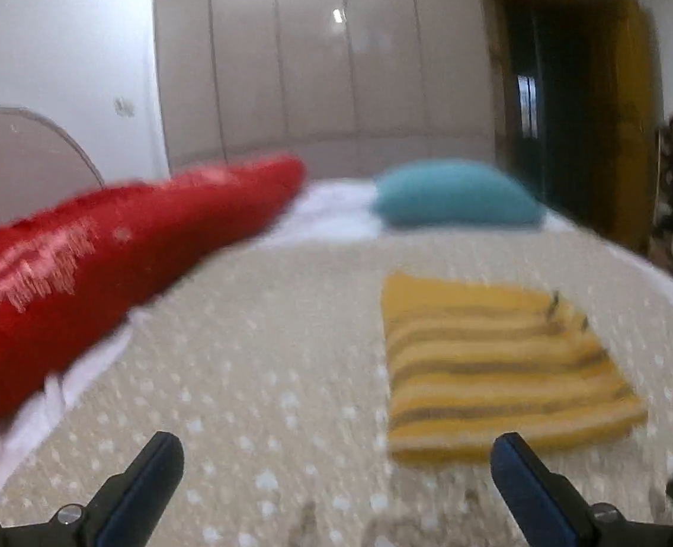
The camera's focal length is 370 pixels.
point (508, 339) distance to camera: 0.31 m
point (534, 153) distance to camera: 2.92 m
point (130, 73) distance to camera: 1.82 m
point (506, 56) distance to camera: 2.41 m
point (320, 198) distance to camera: 1.33 m
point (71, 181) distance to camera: 1.36 m
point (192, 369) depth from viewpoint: 0.41 m
